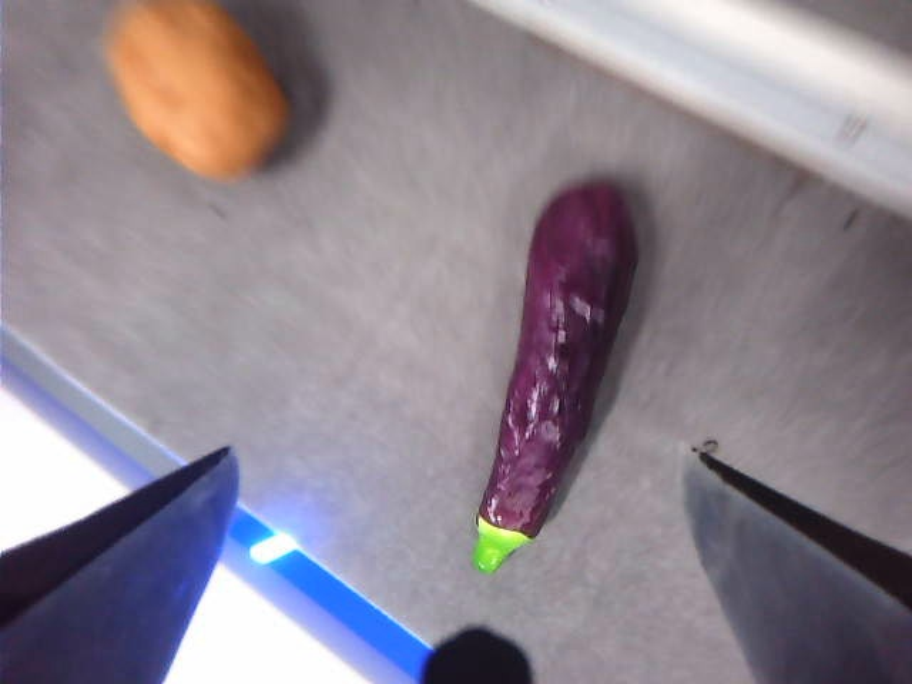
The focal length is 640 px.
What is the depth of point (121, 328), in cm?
32.7
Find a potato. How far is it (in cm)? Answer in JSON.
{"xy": [194, 81], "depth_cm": 25.7}
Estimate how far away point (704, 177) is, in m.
0.266
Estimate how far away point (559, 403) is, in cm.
25.1
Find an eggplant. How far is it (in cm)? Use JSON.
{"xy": [584, 245], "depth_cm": 24.6}
